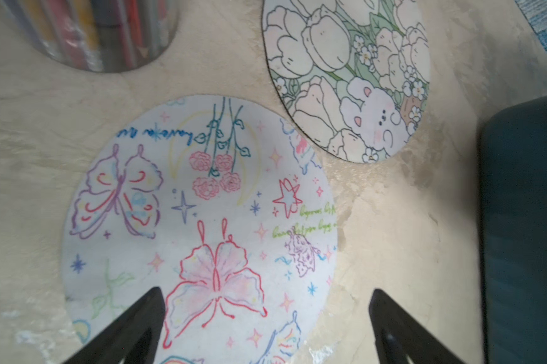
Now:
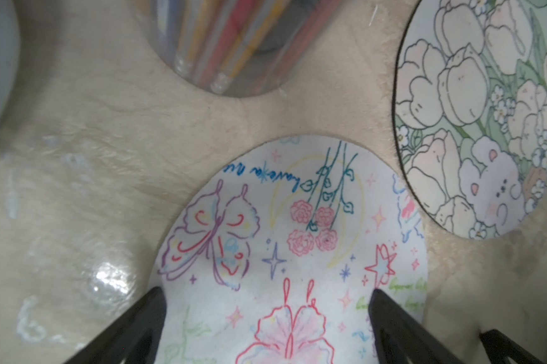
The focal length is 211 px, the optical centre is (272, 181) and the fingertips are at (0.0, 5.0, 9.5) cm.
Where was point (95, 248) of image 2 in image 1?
[3, 223]
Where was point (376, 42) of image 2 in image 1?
[240, 13]
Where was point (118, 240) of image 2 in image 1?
[26, 212]
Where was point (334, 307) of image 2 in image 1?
[251, 239]
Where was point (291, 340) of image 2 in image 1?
[217, 274]
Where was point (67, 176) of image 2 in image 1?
out of view
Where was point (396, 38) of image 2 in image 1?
[258, 7]
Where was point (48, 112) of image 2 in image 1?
out of view
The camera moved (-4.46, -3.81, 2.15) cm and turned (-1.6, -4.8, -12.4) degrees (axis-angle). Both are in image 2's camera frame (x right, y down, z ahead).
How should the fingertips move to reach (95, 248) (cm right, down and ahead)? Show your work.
In image 1: (3, 223)
Lens distortion: small
Without the rotation = (3, 223) rotated by (1.6, 4.8, 12.4) degrees = (43, 162)
Disparity in y = 162 - 248 = -86 px
Pixels from centre = 162 - 181 = -19 px
Depth = (focal length · move down - pixels from centre · move ahead) / disparity = (211 · (-3.81) - (-19) · 2.15) / (-86) = (-803.91 - (-40.85)) / (-86) = -763.06 / (-86) = 8.9 cm
Right of the camera = (x - centre x) · depth / focal length = (95 - 272) · 8.9 / 211 = -7.5 cm
Down from the camera = (y - centre y) · depth / focal length = (248 - 181) · 8.9 / 211 = 2.8 cm
Offset = (right, down, depth) - fingertips = (-7.5, 2.8, 8.9) - (0.0, 5.0, 9.5) = (-7.5, -2.2, -0.6) cm
Between the fingers? no
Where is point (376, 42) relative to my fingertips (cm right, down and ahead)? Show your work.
In image 1: (240, 13)
Lens distortion: small
Without the rotation = (240, 13) rotated by (1.6, 4.8, 12.4) degrees = (295, 2)
Disparity in x = 295 - 376 = -81 px
Pixels from centre = 295 - 272 = 23 px
Depth = (focal length · move right - pixels from centre · move ahead) / disparity = (211 · (-4.46) - 23 · 2.15) / (-81) = (-941.06 - 49.45) / (-81) = -990.51 / (-81) = 12.2 cm
Right of the camera ≈ 6.1 cm
Down from the camera ≈ -7.6 cm
Offset = (right, down, depth) - fingertips = (6.1, -7.6, 12.2) - (0.0, 5.0, 9.5) = (6.1, -12.6, 2.7) cm
Between the fingers? no
